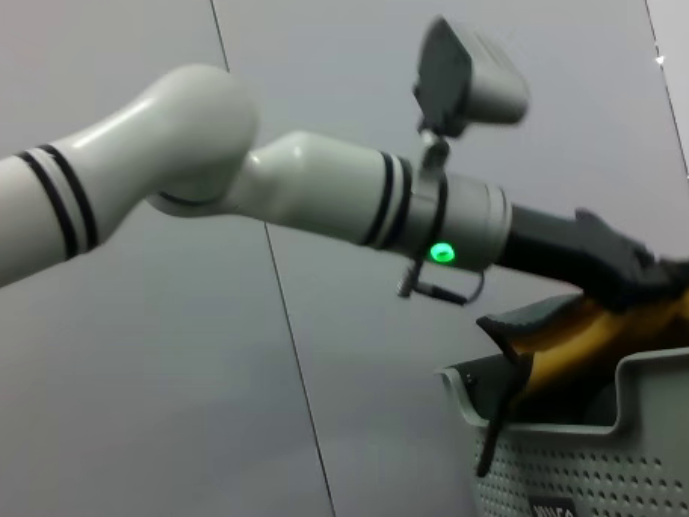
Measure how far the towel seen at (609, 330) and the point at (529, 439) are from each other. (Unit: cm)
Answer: 9.0cm
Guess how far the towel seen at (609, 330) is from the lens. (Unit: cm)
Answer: 50.7cm
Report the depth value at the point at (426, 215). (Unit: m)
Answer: 0.477m
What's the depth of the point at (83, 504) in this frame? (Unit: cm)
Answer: 70.1cm
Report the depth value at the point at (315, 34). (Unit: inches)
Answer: 30.6in
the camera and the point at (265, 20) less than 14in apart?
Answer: No
